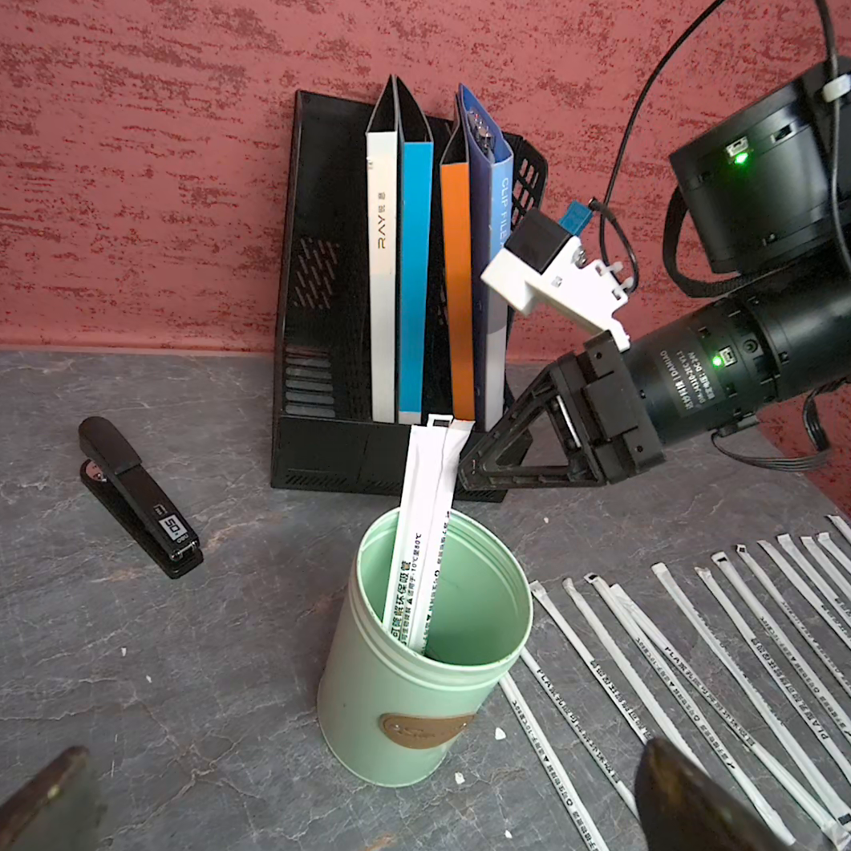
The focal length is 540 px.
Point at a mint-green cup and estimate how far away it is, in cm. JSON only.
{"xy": [400, 702], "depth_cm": 30.5}
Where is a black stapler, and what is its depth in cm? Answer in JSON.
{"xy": [123, 484], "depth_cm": 44.7}
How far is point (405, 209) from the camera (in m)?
0.39
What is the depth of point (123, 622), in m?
0.42
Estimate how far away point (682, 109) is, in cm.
64.7
